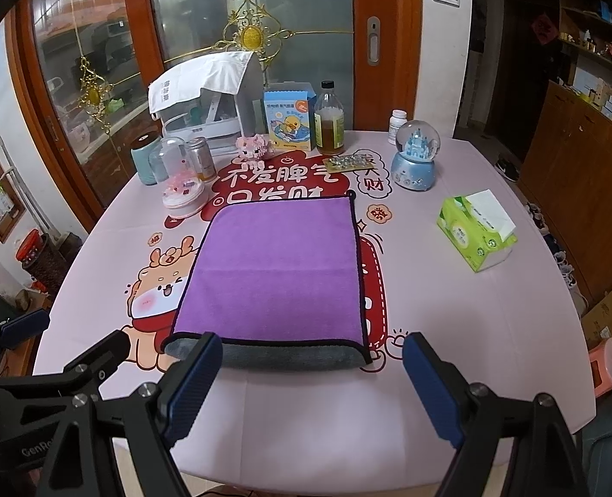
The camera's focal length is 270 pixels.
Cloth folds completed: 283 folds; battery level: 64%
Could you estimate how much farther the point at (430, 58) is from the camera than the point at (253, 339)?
About 22.2 centimetres.

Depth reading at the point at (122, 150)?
About 112.8 centimetres.

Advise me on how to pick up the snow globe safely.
Grip it gently by its base and keep it upright, since the clear globe may be fragile.

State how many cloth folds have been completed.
283 folds

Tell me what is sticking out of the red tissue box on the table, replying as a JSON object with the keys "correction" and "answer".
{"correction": "The tissue box is green, not red.", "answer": "A white tissue"}

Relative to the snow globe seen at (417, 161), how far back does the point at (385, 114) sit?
About 24.5 centimetres.

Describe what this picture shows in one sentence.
Black robot grippers reach over a table with a pale pink, cartoon-printed cover, where a purple cloth with black edging lies in front of a snow globe, a tissue box, bottles and other household items.

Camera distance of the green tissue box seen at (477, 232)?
About 37.1 centimetres.

